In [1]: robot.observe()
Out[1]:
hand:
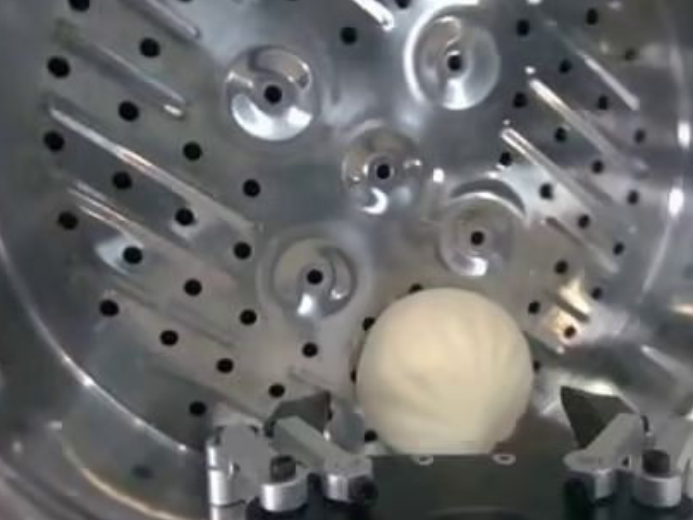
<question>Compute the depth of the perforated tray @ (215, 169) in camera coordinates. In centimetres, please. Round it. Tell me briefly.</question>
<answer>Looks like 22 centimetres.</answer>
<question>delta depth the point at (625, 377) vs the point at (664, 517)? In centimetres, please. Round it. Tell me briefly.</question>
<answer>12 centimetres behind.</answer>
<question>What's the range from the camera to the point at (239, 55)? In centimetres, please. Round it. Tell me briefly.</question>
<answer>About 21 centimetres from the camera.</answer>
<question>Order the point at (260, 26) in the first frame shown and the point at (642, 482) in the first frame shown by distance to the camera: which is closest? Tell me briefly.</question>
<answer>The point at (642, 482) in the first frame shown sits closer.</answer>
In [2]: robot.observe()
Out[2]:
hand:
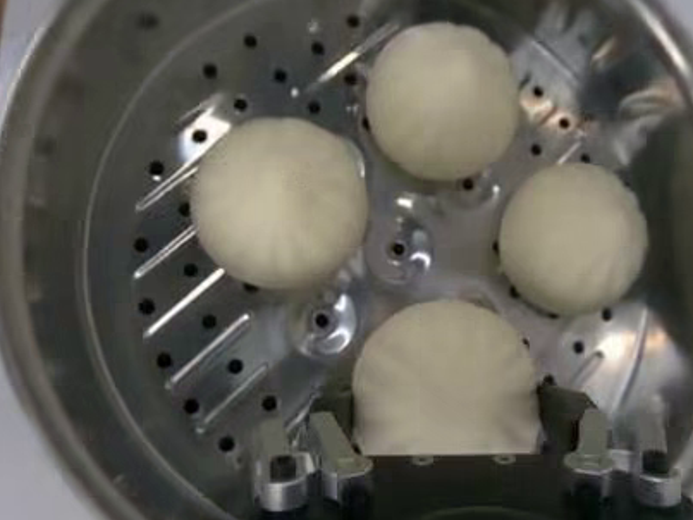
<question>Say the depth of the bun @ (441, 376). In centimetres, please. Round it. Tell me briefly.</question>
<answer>It's 23 centimetres away.</answer>
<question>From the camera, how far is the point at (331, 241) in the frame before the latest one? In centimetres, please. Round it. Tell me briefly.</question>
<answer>Its depth is about 23 centimetres.</answer>
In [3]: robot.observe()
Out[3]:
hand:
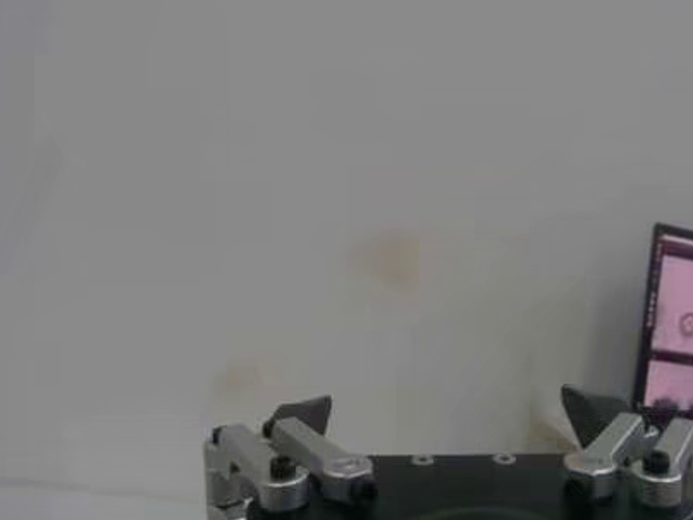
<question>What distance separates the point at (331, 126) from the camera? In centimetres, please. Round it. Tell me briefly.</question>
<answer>About 70 centimetres.</answer>
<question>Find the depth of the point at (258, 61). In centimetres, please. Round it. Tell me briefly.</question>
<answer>Maybe 69 centimetres.</answer>
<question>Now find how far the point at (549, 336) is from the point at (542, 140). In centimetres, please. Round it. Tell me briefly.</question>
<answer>Straight line: 26 centimetres.</answer>
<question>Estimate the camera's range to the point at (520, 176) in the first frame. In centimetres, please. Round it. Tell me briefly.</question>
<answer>Somewhere near 24 centimetres.</answer>
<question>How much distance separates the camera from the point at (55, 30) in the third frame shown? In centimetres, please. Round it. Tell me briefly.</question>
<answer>Close to 67 centimetres.</answer>
